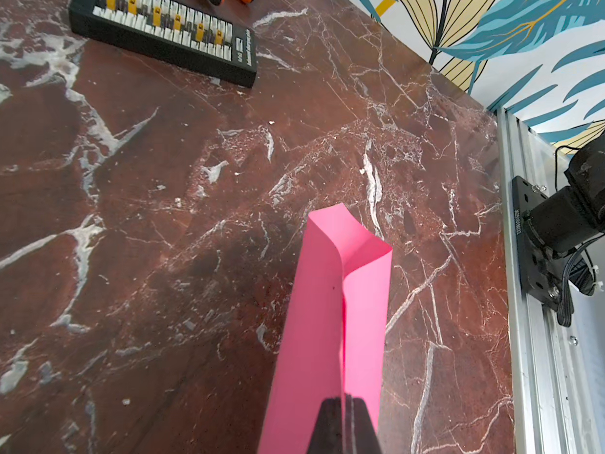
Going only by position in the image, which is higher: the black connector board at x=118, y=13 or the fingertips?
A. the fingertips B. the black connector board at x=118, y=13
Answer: B. the black connector board at x=118, y=13
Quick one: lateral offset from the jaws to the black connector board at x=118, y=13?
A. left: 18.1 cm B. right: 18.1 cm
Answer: A. left: 18.1 cm
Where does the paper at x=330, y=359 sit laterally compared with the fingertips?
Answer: Left: 0.3 cm.
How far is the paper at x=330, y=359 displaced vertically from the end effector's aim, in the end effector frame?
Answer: Up: 0.5 cm.
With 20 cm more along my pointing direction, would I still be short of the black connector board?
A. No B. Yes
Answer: B. Yes
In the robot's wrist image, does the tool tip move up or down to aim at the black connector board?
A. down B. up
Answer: B. up
